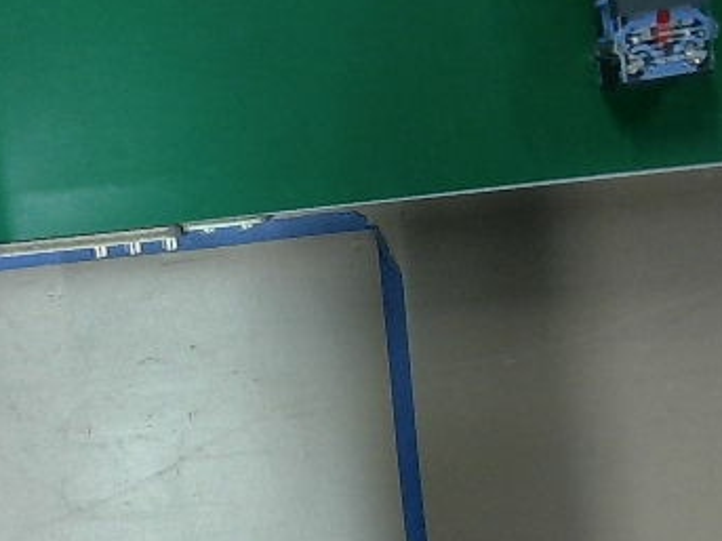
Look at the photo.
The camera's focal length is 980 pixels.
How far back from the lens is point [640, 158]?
Roughly 0.389 meters.
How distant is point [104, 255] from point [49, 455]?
0.101 meters
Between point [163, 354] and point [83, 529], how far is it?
Somewhere around 0.095 meters.
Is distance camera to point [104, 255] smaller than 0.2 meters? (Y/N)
N.
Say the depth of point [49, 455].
Looks like 0.456 meters.
